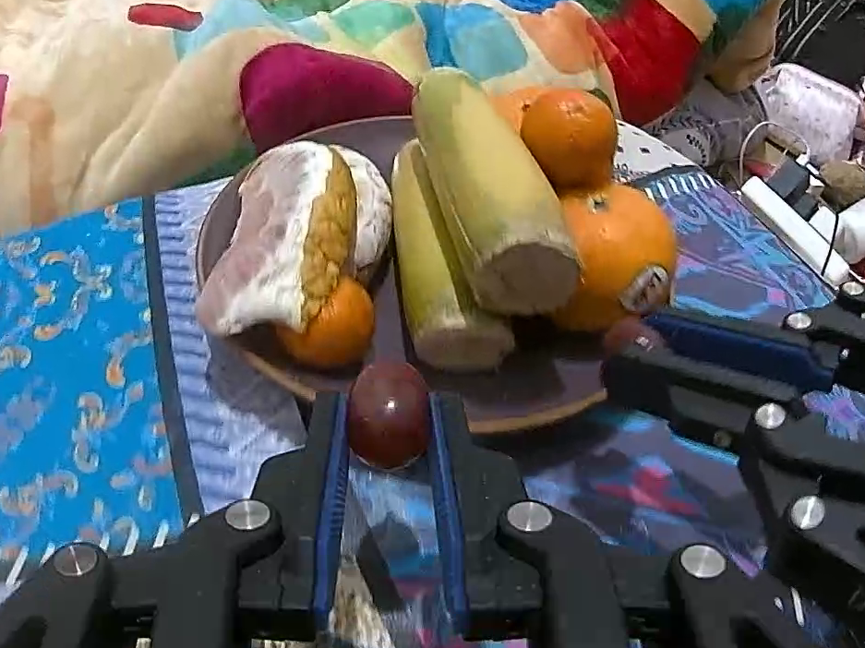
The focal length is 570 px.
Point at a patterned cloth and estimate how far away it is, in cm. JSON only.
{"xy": [18, 91], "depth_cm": 39.7}
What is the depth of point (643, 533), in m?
0.15
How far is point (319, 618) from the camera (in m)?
0.07
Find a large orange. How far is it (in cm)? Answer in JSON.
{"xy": [566, 125], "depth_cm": 18.8}
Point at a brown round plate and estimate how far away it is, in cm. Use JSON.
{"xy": [546, 383], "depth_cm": 18.1}
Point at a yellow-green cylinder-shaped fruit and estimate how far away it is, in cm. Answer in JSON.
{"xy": [499, 204], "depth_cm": 15.7}
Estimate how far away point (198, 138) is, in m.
0.40
